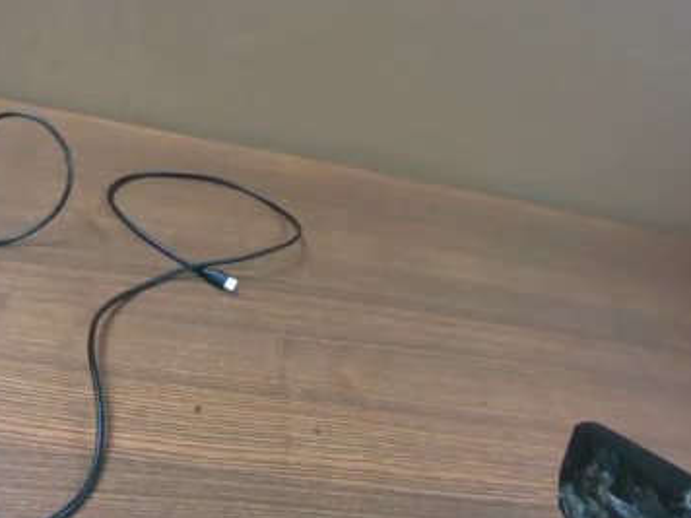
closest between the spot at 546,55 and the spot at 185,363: spot at 185,363
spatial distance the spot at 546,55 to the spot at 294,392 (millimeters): 444
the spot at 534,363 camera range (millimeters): 451
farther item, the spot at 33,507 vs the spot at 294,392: spot at 294,392
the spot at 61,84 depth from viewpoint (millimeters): 565
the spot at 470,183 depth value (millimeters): 695
